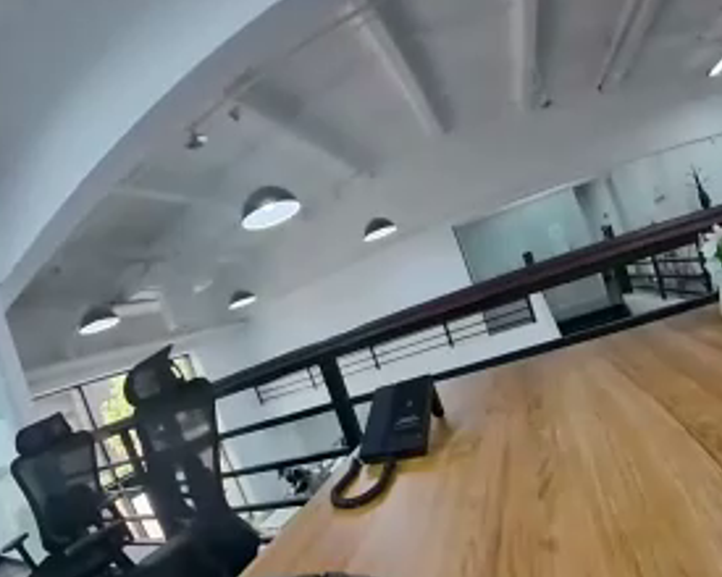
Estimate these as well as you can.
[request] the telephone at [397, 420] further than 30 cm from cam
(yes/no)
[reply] yes
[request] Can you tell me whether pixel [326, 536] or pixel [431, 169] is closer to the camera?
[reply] pixel [326, 536]
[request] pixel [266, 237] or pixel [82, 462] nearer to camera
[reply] pixel [82, 462]
